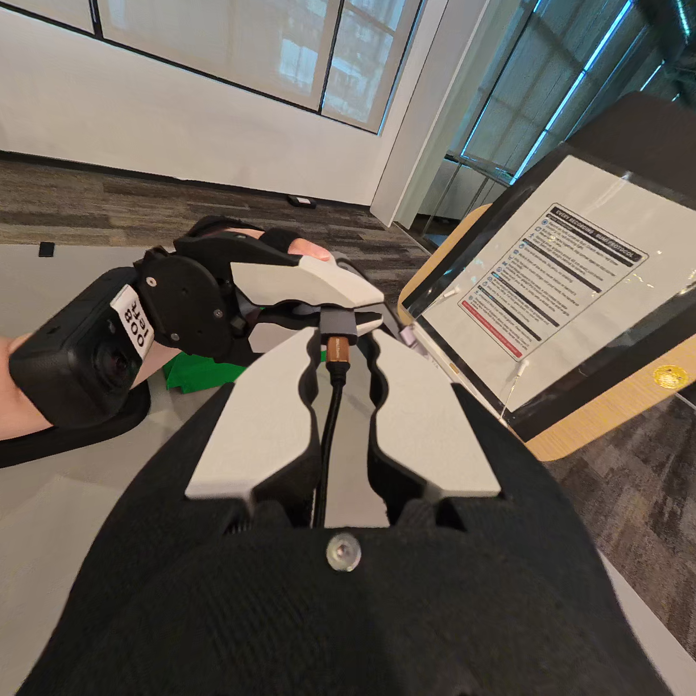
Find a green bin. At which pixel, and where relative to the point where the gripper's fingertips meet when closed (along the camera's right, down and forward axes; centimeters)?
(203, 373), offset (-20.0, 4.2, 26.3)

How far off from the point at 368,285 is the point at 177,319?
0.127 m

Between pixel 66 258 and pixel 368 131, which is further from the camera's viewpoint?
pixel 368 131

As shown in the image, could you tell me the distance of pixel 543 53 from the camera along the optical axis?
11.124 ft

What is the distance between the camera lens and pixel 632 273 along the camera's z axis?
33.3 centimetres

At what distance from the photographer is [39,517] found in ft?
0.955

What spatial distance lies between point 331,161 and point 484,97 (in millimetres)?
2092

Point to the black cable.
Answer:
(329,433)

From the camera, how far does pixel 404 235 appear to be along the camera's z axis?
3.450 meters

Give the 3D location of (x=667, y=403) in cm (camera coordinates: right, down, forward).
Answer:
(287.7, 49.8, 263.2)

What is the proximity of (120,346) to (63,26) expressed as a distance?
2.820 m

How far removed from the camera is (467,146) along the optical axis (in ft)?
12.459

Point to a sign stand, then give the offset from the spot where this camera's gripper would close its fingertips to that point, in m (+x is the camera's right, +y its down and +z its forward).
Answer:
[546,301], offset (0.265, -0.055, 0.243)

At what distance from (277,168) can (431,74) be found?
1.661 m

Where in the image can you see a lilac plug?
[408,333]

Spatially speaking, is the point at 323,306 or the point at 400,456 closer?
the point at 400,456

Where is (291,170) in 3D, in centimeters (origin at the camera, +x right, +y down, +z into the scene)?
(-54.5, -172.5, 284.4)

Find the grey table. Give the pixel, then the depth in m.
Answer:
(56, 527), 0.290 m

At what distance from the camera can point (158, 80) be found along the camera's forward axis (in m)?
1.982

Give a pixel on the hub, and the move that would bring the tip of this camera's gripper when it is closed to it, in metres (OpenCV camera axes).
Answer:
[337,322], offset (-0.005, -0.008, 0.020)

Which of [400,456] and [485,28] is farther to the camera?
[485,28]

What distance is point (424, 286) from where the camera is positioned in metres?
0.505

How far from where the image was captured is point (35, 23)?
5.252 feet
